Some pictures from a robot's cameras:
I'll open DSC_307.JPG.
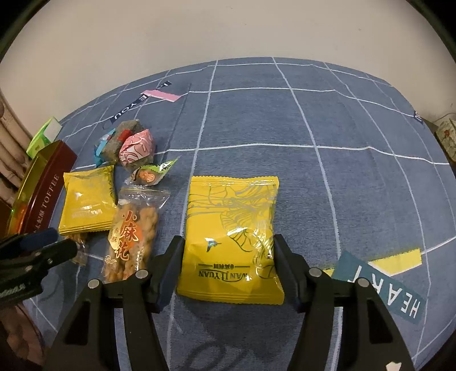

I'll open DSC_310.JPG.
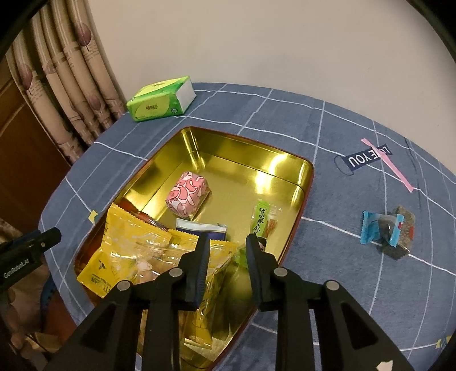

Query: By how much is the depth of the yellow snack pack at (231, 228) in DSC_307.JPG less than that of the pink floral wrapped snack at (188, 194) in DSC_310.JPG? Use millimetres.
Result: 76
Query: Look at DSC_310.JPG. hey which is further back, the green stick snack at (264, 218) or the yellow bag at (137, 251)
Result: green stick snack
